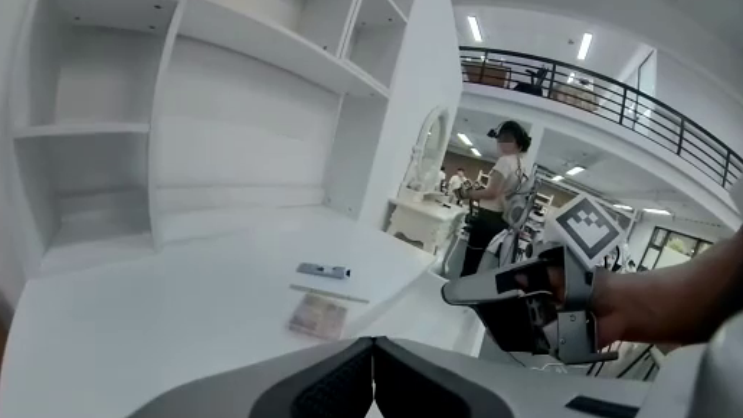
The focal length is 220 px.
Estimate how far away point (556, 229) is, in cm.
17.0
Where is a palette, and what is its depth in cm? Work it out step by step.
Position in the image: (320, 319)
Edges: (295, 309), (344, 327)
Span in pixels = √((344 − 295)² + (327 − 309)²) = 52 px
True span ≈ 8.8 cm
Depth = focal length × true span / span in pixels = 220 × 8.8 / 52 = 37.2 cm
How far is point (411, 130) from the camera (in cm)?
150.5
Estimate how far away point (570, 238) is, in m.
0.16
